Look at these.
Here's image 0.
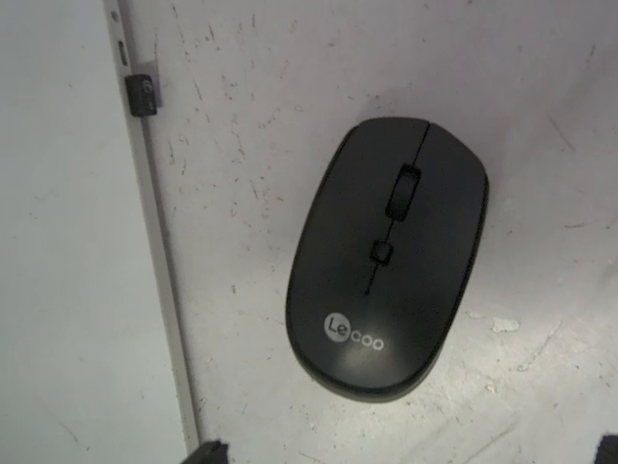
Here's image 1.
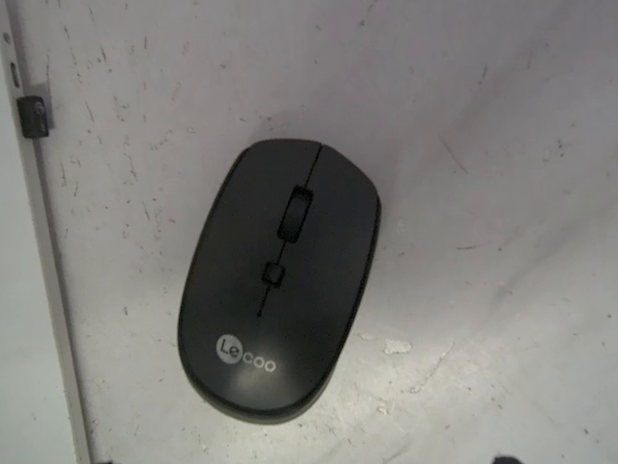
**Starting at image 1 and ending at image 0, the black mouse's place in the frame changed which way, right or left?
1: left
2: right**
2: right

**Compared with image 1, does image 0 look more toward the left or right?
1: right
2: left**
2: left

